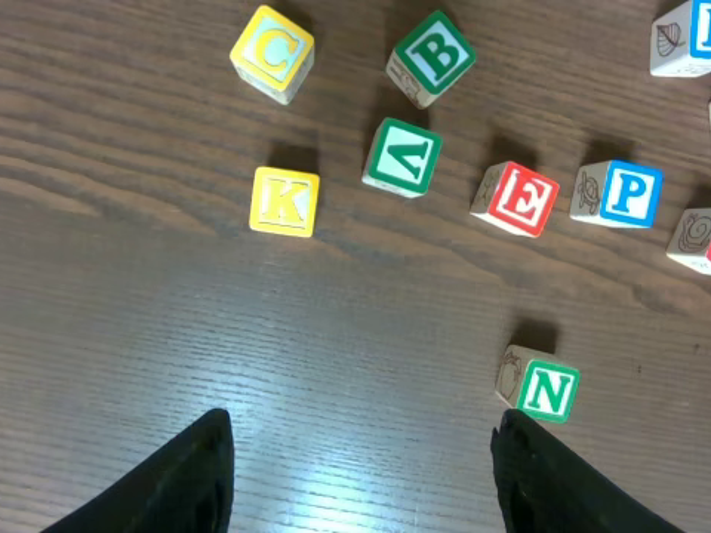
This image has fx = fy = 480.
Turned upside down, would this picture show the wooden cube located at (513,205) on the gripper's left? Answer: Yes
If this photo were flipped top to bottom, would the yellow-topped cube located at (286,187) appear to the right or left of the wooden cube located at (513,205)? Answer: Left
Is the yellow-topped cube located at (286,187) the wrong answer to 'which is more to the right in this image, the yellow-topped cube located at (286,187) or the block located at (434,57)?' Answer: Yes
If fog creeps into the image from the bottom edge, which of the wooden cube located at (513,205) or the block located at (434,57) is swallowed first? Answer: The wooden cube
